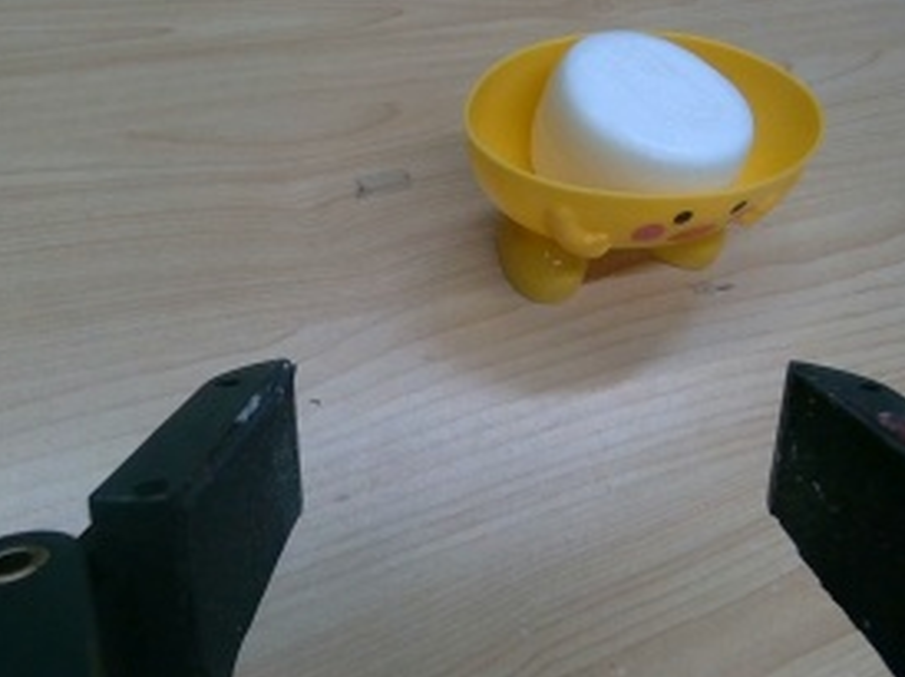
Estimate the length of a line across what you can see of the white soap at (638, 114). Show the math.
Real size ≈ 6.2 cm
Opposite edges: (543, 96), (750, 137)
Apparent size = √((750 - 543)² + (137 - 96)²) = 211 px
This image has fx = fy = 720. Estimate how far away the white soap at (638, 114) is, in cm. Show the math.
Depth = focal length · real size / apparent size = 720 · 6.2 / 211 = 21.2 cm
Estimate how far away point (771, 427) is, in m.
0.23
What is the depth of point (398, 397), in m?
0.21
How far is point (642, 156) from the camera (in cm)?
19.9
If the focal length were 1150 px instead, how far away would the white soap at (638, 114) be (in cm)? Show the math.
Depth = focal length · real size / apparent size = 1150 · 6.2 / 211 = 33.8 cm
